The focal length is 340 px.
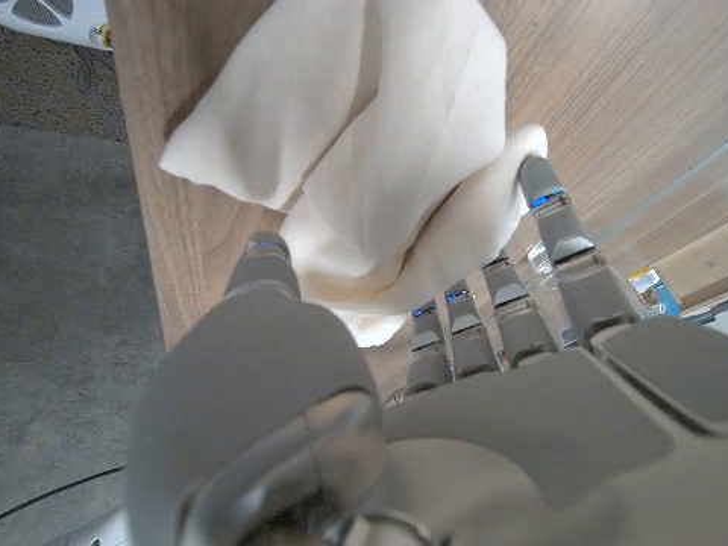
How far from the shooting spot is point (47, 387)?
0.730 meters

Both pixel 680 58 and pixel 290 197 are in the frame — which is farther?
pixel 680 58

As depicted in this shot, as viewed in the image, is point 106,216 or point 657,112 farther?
point 106,216

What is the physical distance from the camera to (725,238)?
53.6 cm

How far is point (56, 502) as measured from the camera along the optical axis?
25.89 inches

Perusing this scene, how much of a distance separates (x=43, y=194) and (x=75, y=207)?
66 millimetres

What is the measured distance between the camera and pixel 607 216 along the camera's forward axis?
357 mm

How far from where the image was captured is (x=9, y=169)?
0.906 m

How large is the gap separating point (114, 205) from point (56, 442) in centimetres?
55.9

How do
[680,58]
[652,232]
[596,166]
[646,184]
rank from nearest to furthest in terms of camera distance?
1. [680,58]
2. [596,166]
3. [646,184]
4. [652,232]

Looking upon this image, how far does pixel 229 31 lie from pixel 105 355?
2.932 ft

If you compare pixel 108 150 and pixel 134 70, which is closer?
pixel 134 70

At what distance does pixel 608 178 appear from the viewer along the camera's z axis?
0.293 metres

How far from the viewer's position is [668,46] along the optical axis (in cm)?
19.0

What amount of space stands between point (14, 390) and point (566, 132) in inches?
39.75

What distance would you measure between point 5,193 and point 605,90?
1.214 meters

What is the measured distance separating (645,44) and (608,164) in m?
0.107

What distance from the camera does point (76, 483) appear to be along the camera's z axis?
26.02 inches

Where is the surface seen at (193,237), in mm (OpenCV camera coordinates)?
(-104, -20, 215)

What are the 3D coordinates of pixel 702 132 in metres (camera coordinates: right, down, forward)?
(0.289, -0.109, 0.274)

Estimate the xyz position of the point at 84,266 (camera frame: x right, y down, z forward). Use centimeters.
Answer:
(-68.2, -1.3, 87.1)

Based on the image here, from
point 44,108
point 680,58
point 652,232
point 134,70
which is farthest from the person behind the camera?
point 44,108

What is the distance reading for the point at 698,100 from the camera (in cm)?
23.7
